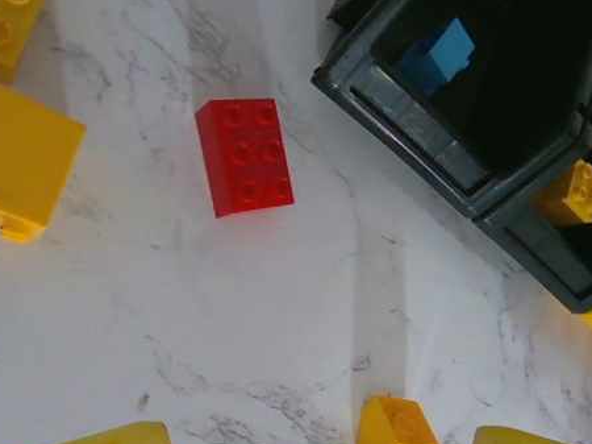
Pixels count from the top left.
From the camera's view, which of the two is not the leftmost: the small yellow brick at pixel column 396, row 438 or the red brick at pixel column 245, row 156? Return JSON.
Answer: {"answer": "the small yellow brick"}
Putting the small yellow brick at pixel column 396, row 438 and the red brick at pixel column 245, row 156 in a lunchbox without changing their sideways order in the image, on which side does the small yellow brick at pixel column 396, row 438 end up: right or left? Return JSON.
Answer: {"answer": "right"}
If the photo were read like a map with north at the top, which of the red brick at pixel column 245, row 156 or the small yellow brick at pixel column 396, row 438 would be further south? Return JSON.
Answer: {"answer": "the small yellow brick"}
